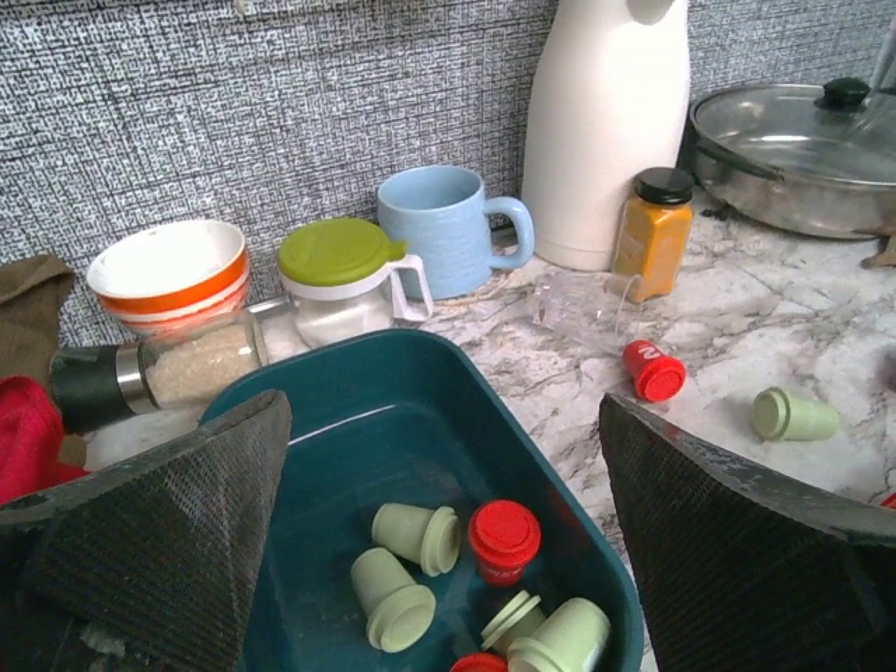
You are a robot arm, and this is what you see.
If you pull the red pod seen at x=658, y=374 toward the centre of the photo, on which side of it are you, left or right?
left
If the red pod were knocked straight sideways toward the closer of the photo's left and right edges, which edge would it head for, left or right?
right
